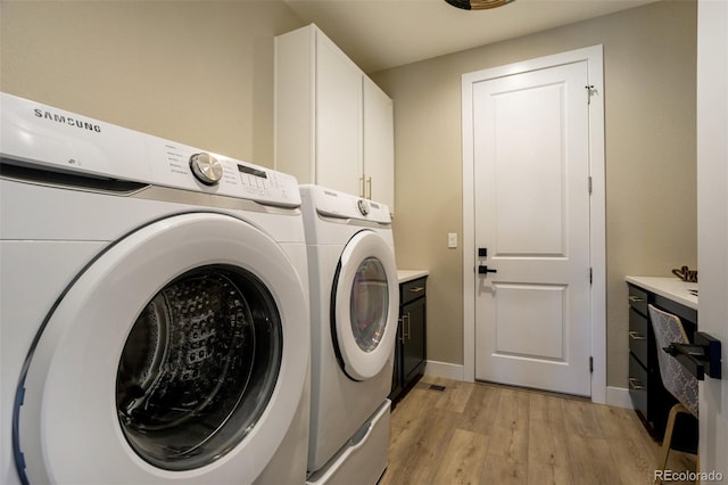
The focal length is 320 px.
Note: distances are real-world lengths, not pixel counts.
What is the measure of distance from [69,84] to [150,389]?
1.06 m

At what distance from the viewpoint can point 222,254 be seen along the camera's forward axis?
1.92 feet

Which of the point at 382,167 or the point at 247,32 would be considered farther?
the point at 382,167

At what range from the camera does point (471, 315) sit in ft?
7.85

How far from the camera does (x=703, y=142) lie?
2.10ft

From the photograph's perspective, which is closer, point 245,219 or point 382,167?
point 245,219

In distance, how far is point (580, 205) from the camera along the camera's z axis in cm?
210

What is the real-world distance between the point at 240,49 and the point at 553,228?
7.24ft

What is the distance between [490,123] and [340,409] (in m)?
2.20

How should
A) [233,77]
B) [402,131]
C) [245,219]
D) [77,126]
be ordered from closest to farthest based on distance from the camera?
1. [77,126]
2. [245,219]
3. [233,77]
4. [402,131]

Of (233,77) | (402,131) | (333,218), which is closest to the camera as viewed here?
(333,218)

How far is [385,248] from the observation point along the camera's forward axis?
1309 millimetres

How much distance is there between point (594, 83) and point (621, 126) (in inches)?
13.1

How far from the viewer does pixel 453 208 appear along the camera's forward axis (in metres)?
2.47

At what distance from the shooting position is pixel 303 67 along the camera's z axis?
1779mm

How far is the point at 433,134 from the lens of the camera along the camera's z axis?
255cm

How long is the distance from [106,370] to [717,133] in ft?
3.56

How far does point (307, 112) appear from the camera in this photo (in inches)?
69.5

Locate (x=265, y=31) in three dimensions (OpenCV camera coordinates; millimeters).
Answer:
(-564, -1209, 1822)

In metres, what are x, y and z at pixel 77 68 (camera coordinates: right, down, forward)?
(-0.97, -0.59, 1.07)

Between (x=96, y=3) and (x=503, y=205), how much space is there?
2.36 m

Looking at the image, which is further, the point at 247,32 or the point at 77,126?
the point at 247,32

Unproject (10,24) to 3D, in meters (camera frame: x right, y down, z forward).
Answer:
(-1.03, -0.63, 0.93)
